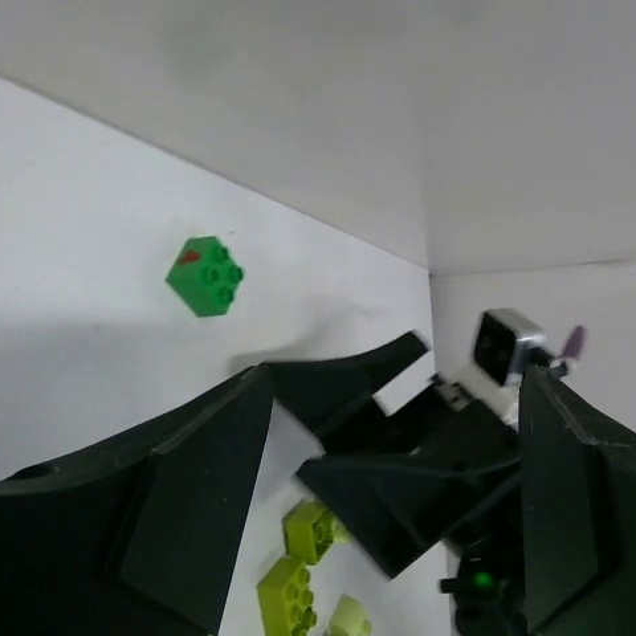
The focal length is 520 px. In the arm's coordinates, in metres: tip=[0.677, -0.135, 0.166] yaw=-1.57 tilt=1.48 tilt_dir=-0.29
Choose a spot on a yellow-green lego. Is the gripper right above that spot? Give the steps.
Yellow-green lego: at (285, 596)
Spot straight below the gripper: (13, 409)
Error right in the picture: about 0.193 m
Error up in the picture: about -0.079 m
Picture right, in the arm's axes = (cos(yaw), sin(yaw)) = (cos(-1.57), sin(-1.57)) = (0.001, -1.000)
Picture up, in the arm's axes = (-sin(yaw), cos(yaw)) = (1.000, 0.001)
Move = error right * picture right + error up * picture up = 0.193 * (0.001, -1.000) + (-0.079) * (1.000, 0.001) = (-0.079, -0.193) m
Target = tip + move = (0.677, -0.135) + (-0.079, -0.193) = (0.598, -0.328) m
Distance to move = sqrt((-0.079)^2 + (-0.193)^2) = 0.209 m
Lined up (within 0.02 m)? 0.209 >= 0.02, so no
